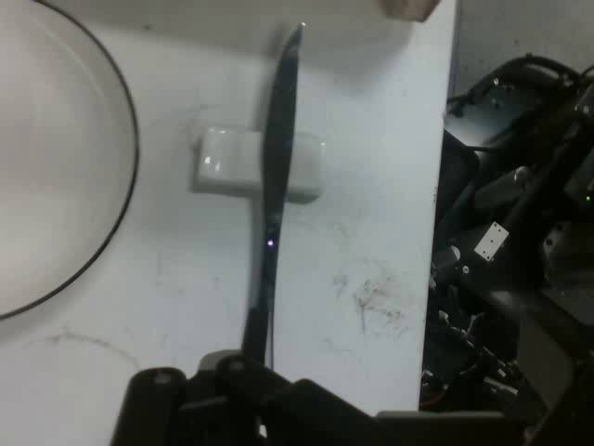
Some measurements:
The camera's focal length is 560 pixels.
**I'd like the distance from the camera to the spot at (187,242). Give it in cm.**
Looking through the camera, the spot at (187,242) is about 31.5cm away.

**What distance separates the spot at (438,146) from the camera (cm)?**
Measured from the camera, the spot at (438,146) is 34.1cm away.

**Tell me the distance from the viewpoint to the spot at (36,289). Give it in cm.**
The camera sees the spot at (36,289) at a depth of 28.9cm.

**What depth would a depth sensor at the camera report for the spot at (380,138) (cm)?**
Measured from the camera, the spot at (380,138) is 33.7cm away.

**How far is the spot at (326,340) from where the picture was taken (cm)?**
The camera sees the spot at (326,340) at a depth of 31.6cm.

